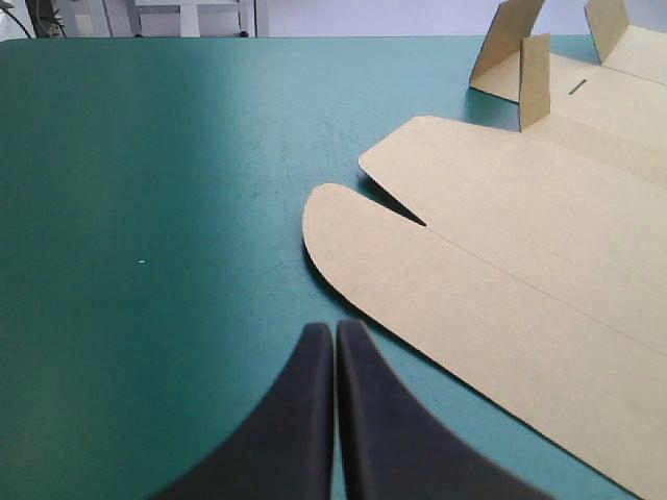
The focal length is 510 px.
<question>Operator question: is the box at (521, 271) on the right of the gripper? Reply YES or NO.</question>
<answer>YES</answer>
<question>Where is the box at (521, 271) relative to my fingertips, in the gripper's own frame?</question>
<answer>14.6 cm right, then 10.0 cm down, then 25.1 cm forward</answer>
